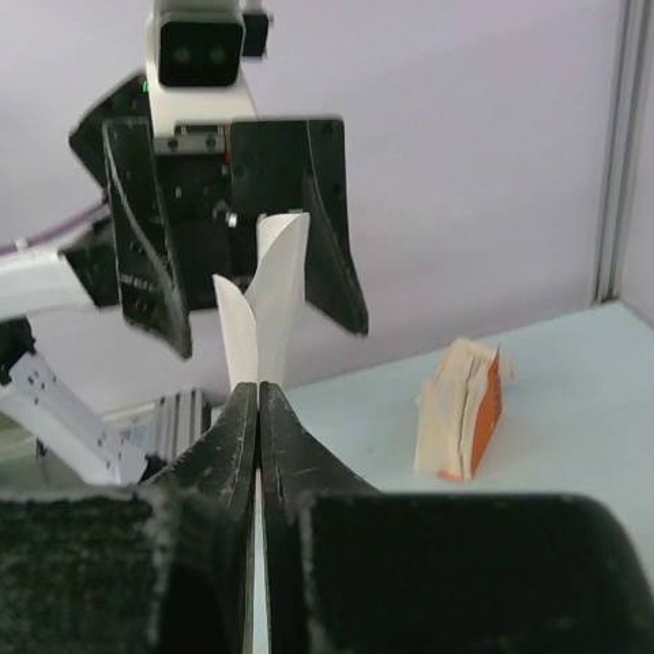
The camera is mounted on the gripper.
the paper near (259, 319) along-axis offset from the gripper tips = 2.1 cm
